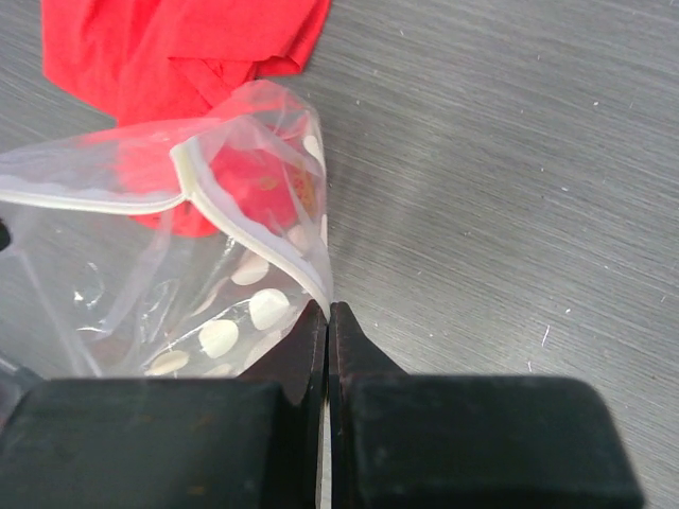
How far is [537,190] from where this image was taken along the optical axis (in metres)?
0.312

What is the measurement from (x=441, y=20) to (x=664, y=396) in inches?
12.82

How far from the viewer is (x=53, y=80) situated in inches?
15.92

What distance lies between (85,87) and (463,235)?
378mm

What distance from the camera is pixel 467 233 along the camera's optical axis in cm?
32.6

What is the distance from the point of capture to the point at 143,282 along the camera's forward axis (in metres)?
0.385

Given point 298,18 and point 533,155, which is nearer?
point 533,155

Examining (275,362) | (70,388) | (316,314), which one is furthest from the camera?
(316,314)

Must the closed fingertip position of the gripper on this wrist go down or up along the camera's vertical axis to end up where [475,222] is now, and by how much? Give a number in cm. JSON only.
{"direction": "up", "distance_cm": 4.7}

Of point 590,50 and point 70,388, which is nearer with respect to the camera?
point 70,388

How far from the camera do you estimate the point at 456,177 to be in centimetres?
32.5

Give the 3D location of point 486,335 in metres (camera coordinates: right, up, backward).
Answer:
(0.120, -0.060, -0.326)

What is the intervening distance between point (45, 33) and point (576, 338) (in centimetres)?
53.5

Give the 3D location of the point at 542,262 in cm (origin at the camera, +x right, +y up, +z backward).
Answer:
(15.8, -0.2, -31.4)

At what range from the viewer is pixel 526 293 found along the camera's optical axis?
31.7cm

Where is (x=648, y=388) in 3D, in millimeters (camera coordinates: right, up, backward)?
(230, -94, -301)

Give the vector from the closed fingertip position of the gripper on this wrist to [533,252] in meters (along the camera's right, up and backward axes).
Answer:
(0.154, 0.023, -0.166)

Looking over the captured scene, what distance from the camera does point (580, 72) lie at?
301mm

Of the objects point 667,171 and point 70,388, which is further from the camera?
point 667,171

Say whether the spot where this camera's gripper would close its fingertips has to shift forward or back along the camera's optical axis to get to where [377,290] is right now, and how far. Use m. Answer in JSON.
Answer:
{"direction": "forward", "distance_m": 0.196}

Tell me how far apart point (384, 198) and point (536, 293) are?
138mm

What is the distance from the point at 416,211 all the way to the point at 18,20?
44.1 cm

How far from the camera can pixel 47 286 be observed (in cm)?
42.6

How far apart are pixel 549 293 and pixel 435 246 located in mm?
91

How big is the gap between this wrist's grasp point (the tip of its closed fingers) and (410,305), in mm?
201

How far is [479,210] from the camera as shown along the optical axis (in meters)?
0.323

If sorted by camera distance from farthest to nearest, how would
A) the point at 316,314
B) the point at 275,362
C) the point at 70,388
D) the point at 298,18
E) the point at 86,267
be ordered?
the point at 86,267 > the point at 298,18 > the point at 316,314 > the point at 275,362 > the point at 70,388
